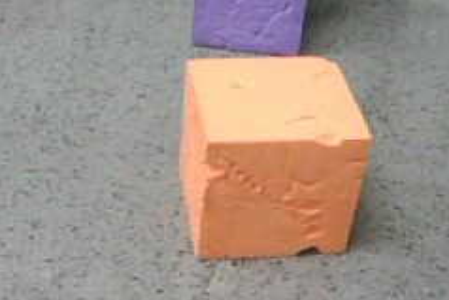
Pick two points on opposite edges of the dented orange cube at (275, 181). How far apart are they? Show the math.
Real size: about 8.1 cm
Endpoints: (275, 57), (275, 255)
Size in pixels = 255 - 57 = 198 px
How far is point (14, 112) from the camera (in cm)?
45.9
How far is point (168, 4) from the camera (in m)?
0.547
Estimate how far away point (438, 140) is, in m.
0.448
